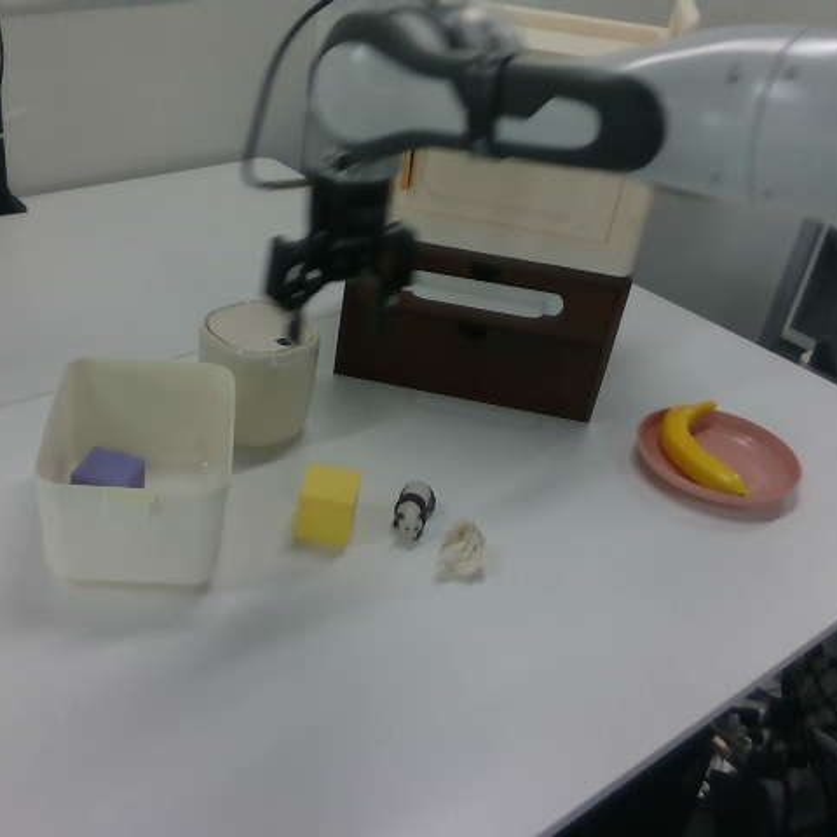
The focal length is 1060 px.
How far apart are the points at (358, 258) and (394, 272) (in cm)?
6.2
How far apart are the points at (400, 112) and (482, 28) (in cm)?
11.5
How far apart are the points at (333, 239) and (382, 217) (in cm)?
4.9
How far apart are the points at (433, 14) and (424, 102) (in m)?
0.10
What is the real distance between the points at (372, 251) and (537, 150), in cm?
29.4
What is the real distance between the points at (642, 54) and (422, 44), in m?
0.15
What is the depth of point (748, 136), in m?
0.63
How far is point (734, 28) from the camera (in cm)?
64.9
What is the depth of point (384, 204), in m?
0.92
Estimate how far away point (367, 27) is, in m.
0.73
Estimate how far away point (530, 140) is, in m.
0.68
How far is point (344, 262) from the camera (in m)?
0.95
